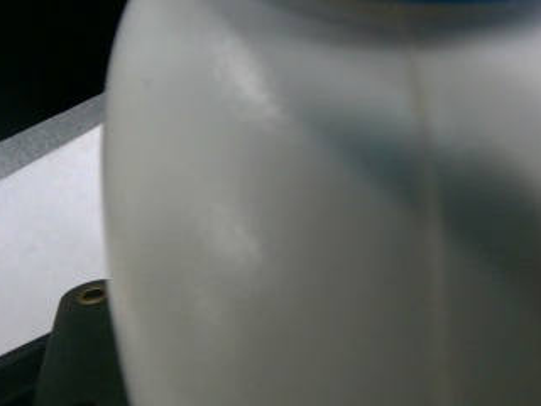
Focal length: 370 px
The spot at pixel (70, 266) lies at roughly 283 mm from the camera.
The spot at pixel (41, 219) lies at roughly 308 mm from the camera.
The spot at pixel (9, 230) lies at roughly 299 mm from the camera.
